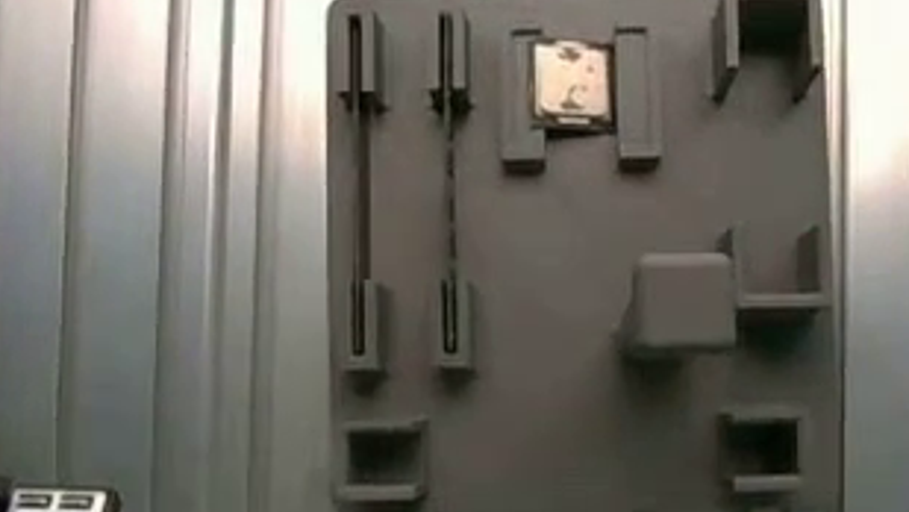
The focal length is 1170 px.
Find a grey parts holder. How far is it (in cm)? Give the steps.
Pixel: (586, 301)
Endpoints: (329, 259), (829, 249)
Size in pixels = √((829 - 329)² + (259 - 249)²) = 500 px
Actual size ≈ 20.2 cm
Depth = focal length · actual size / size in pixels = 1170 · 20.2 / 500 = 47.3 cm
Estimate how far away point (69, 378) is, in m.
0.483
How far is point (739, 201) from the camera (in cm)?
48.4
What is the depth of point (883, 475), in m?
0.489
